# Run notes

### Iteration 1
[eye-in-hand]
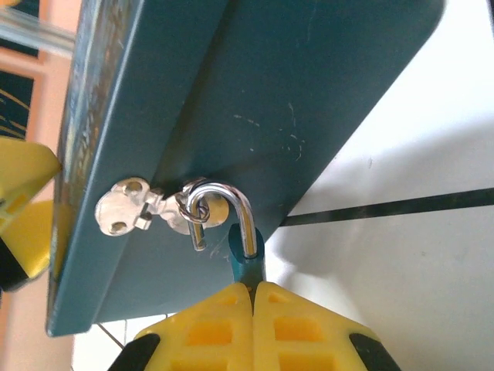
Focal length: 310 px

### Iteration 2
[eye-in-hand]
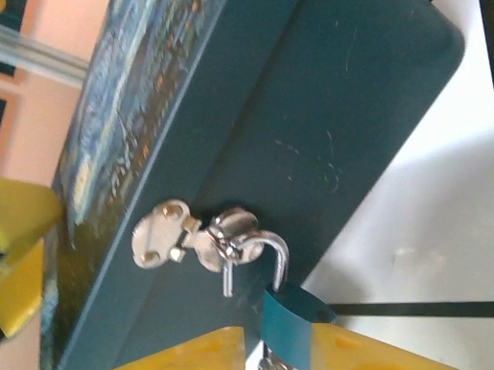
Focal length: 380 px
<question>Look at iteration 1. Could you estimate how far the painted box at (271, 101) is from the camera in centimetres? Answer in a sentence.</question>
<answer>The camera sees the painted box at (271, 101) at a depth of 8.1 centimeters.</answer>
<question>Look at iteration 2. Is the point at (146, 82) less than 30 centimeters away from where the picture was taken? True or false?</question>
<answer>True.</answer>
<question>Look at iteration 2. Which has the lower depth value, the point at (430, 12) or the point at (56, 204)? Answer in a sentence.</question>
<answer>Between the point at (56, 204) and the point at (430, 12), the nearer to the camera turns out to be the point at (430, 12).</answer>
